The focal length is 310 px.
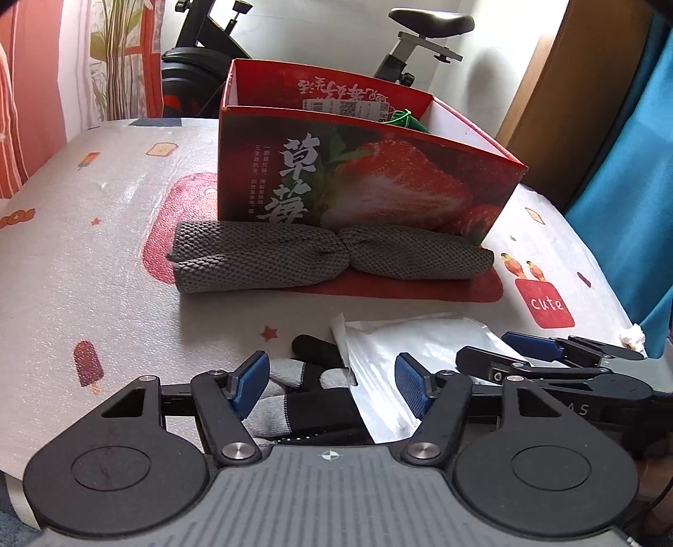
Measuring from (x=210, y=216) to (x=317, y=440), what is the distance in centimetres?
24.1

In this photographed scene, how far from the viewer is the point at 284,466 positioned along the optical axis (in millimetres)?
55

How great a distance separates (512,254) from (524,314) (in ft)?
0.38

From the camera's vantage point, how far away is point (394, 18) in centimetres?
64.8

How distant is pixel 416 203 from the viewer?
0.29 metres

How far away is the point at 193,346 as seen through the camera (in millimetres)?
207

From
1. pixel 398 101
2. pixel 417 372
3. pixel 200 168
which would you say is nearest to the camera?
pixel 417 372

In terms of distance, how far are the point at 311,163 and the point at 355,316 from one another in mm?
129

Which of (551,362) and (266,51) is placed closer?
(551,362)

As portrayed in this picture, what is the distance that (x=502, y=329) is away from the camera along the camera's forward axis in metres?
0.29

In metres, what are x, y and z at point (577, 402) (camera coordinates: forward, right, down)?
(0.112, 0.123, 0.059)

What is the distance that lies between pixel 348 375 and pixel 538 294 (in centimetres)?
29.9

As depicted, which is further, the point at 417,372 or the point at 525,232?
the point at 525,232

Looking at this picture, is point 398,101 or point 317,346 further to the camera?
point 398,101

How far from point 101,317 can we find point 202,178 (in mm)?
212

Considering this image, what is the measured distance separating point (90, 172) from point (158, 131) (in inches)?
5.90

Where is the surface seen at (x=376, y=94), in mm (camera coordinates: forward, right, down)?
(400, 67, -278)

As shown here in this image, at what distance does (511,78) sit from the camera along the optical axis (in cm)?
58.4

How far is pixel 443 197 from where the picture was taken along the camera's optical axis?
28.8 cm

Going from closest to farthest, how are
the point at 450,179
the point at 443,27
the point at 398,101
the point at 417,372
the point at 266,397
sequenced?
the point at 417,372 → the point at 266,397 → the point at 450,179 → the point at 398,101 → the point at 443,27

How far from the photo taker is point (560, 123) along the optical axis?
0.55 metres

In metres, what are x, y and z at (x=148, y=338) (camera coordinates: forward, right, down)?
(0.201, -0.133, 0.040)

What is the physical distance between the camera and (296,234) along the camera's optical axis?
0.25 metres
